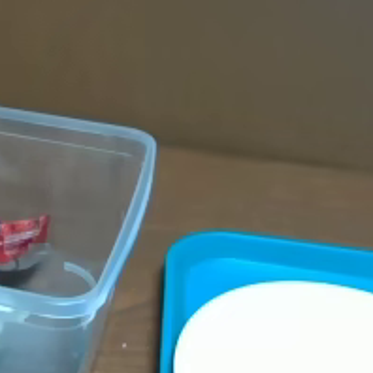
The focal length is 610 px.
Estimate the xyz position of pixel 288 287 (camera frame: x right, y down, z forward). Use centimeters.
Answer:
(5.9, 6.1, 39.6)

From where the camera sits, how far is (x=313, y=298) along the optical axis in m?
0.398

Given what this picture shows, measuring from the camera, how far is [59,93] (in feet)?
2.024

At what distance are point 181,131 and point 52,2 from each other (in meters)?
0.178

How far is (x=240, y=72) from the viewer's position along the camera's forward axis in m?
0.599

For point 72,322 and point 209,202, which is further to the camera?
point 209,202

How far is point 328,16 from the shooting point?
1.881 feet

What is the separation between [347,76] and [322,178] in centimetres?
9.3

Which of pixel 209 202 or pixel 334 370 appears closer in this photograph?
pixel 334 370

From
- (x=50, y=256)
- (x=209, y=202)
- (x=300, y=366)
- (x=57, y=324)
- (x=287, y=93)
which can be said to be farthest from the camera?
(x=287, y=93)

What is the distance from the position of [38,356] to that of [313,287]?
20.5 centimetres

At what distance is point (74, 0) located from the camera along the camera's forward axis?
574 mm

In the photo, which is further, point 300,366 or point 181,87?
point 181,87

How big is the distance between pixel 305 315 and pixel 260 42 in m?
0.282

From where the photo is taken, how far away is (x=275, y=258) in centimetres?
46.2

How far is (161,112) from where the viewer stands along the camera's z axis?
24.39 inches

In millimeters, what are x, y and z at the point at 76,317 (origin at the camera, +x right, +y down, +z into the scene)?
(-42, 50, 233)

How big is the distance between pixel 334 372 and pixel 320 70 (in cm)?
30.9

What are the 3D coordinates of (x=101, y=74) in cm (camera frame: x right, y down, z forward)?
(-8.5, -11.0, 60.5)

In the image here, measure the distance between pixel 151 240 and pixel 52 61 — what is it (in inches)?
9.39

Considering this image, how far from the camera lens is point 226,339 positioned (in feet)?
1.173

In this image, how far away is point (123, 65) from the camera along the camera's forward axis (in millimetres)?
600

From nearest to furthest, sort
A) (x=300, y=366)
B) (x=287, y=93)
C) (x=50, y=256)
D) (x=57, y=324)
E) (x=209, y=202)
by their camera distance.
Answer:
(x=57, y=324) → (x=300, y=366) → (x=50, y=256) → (x=209, y=202) → (x=287, y=93)
